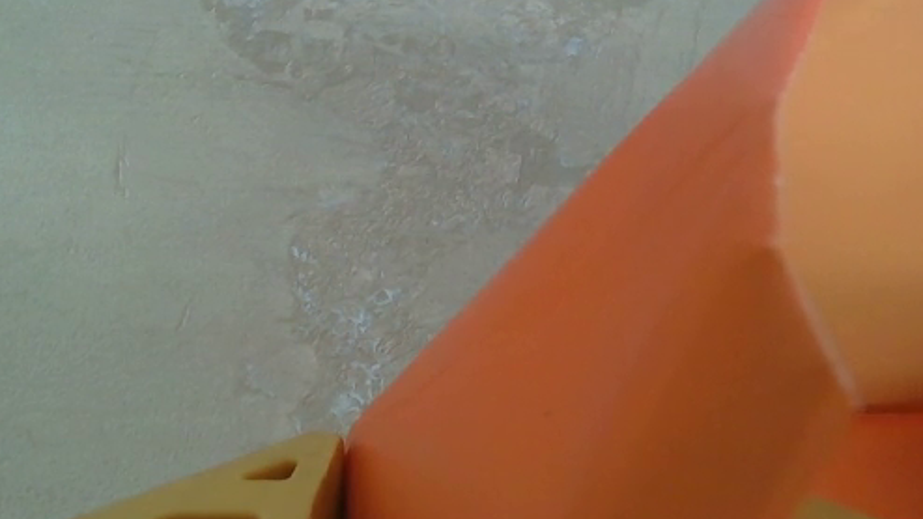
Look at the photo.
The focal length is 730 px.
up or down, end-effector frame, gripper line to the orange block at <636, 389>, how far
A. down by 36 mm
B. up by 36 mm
B.
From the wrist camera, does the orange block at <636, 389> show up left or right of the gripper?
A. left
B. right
B.
